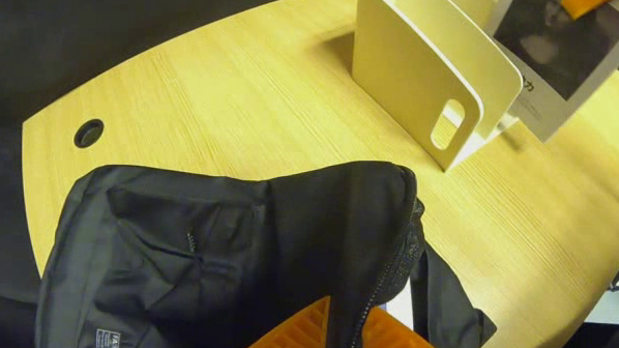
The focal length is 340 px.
Tell me if the light wooden table at column 261, row 86 is beyond 200 millimeters from the camera.
Answer: yes
What's the camera's distance to the cream plastic bookshelf at column 421, row 45? I need it in mm. Digits only.
Answer: 297
Measure the straight-line distance from the cream plastic bookshelf at column 421, row 45 to the black fabric schoolbag at column 199, row 262. I need it in mm. Digits only.
Answer: 326
Which is the far one, the point at column 487, row 233 or the black fabric schoolbag at column 199, row 262?
Answer: point at column 487, row 233
what depth is the dark portrait cover at column 566, row 34 at
I need it in mm. Digits only.
Answer: 231
Find the real distance, not the image one, between the point at column 248, row 73 and the dark portrait cover at column 566, row 34. I need it in mm. Digits only.
Answer: 432
How far does the point at column 154, row 45 lie from the point of view of this shot? I need it in mm. Digits only.
Answer: 518
